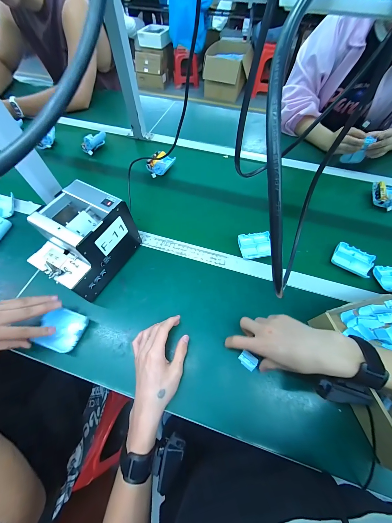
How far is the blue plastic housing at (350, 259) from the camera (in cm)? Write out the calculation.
Opposite edges: (333, 251), (372, 268)
Physical size: about 10.1 cm
Size in the image = sqrt((372 - 333)^2 + (268 - 251)^2) = 43 px
Focal length: about 200 px
Distance from the camera = focal length * physical size / size in the image = 200 * 10.1 / 43 = 47.0 cm
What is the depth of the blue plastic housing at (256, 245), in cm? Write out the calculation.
Opposite edges: (238, 244), (270, 244)
Physical size: about 8.2 cm
Size in the image = 270 - 238 = 32 px
Distance from the camera = focal length * physical size / size in the image = 200 * 8.2 / 32 = 51.2 cm
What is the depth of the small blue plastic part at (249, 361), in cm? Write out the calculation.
Opposite edges: (239, 354), (257, 367)
Physical size: about 4.0 cm
Size in the image = sqrt((257 - 239)^2 + (367 - 354)^2) = 22 px
Distance from the camera = focal length * physical size / size in the image = 200 * 4.0 / 22 = 36.4 cm
